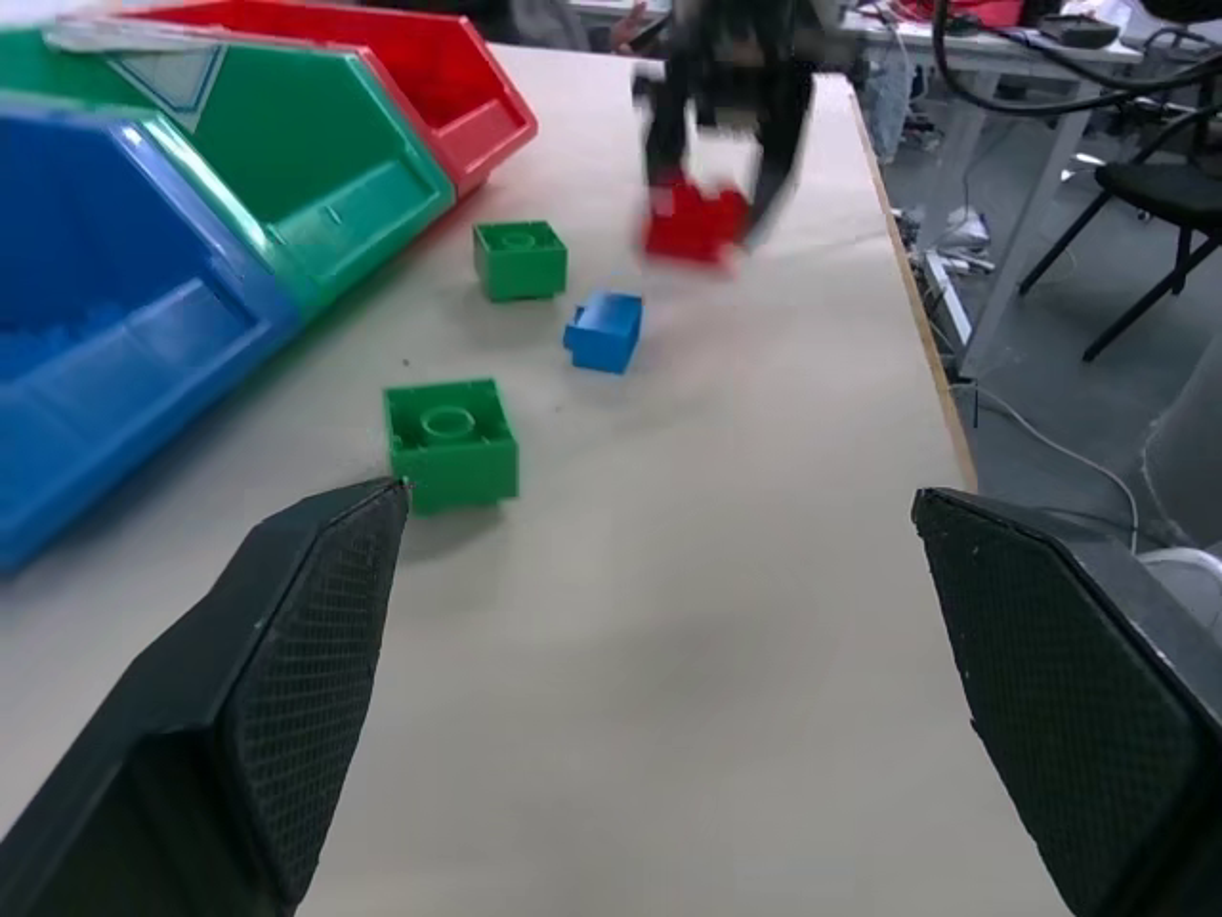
Which lies at a shorter distance from the camera: the red block seen at 694,228 or the small blue block seen at 604,329?
Answer:
The small blue block is closest.
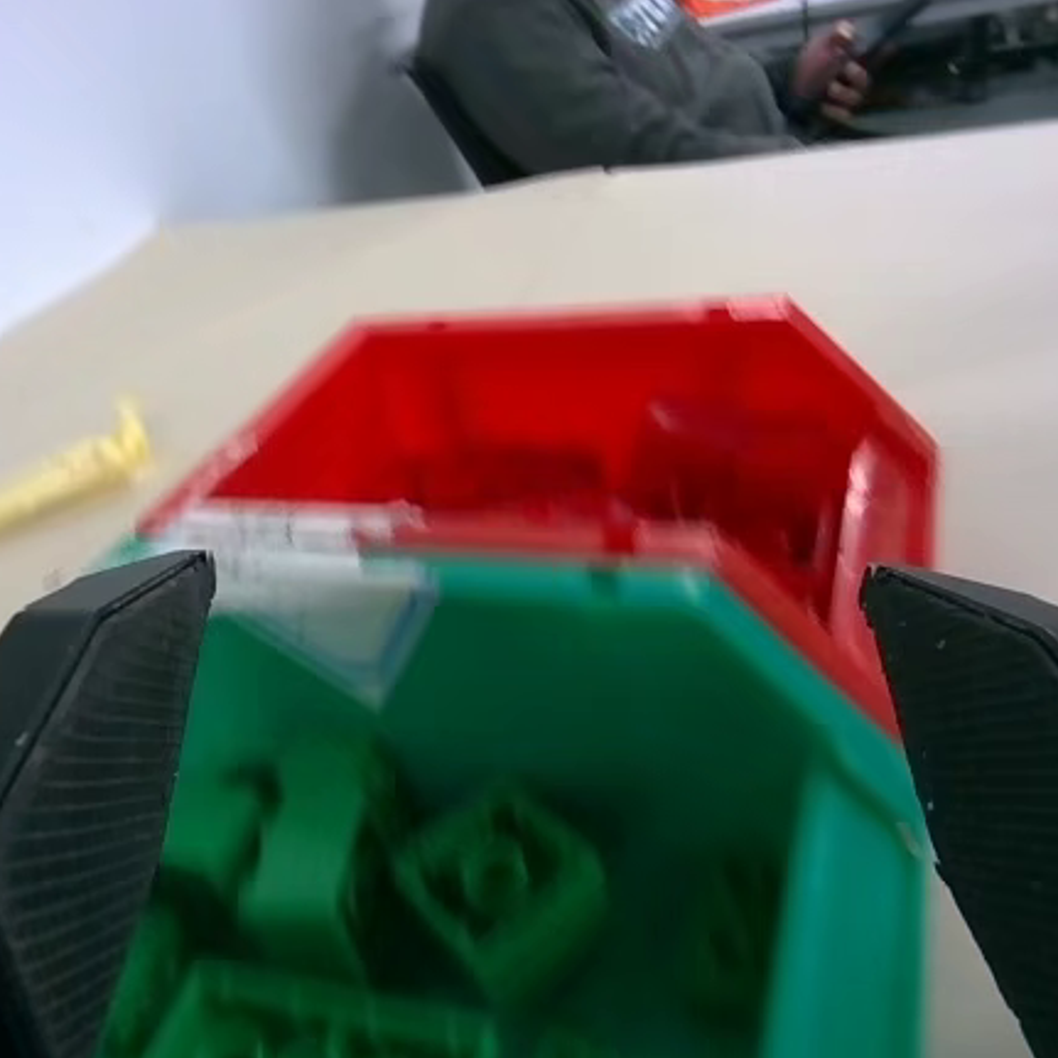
Which lies at a shorter distance from the camera: the red block seen at 715,435 or the green block seen at 504,882?
Answer:
The green block is closest.
